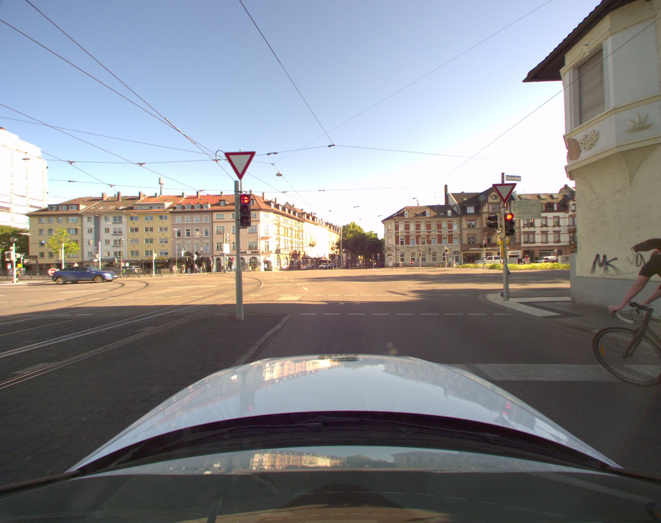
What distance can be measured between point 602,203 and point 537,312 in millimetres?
3411

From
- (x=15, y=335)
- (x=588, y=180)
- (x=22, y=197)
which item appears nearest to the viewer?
(x=15, y=335)

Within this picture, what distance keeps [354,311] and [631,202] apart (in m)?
7.44

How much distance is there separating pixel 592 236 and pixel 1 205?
124 meters

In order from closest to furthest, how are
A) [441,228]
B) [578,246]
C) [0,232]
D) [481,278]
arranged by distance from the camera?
1. [578,246]
2. [481,278]
3. [441,228]
4. [0,232]

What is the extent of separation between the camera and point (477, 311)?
7.26 metres

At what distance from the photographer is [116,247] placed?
5853 centimetres

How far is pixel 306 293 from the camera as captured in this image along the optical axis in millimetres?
11184

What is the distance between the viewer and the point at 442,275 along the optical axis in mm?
22415

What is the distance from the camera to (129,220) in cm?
5866

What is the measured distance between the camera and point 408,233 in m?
57.3

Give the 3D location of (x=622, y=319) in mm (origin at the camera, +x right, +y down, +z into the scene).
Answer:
(3382, 688, 2914)

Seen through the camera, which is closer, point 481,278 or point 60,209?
point 481,278

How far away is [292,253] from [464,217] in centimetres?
4389

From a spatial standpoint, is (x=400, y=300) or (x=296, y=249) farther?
(x=296, y=249)

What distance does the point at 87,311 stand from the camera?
7.95 m

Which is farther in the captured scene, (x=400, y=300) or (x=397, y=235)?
(x=397, y=235)

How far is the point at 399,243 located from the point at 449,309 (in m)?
51.3

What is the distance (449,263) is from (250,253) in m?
46.5

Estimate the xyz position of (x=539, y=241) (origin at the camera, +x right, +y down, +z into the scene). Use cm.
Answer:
(4702, -422, 5684)

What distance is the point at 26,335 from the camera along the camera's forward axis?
5117mm

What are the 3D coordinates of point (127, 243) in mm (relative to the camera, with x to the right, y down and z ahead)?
(-49117, -3821, 58521)

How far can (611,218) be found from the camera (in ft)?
21.6
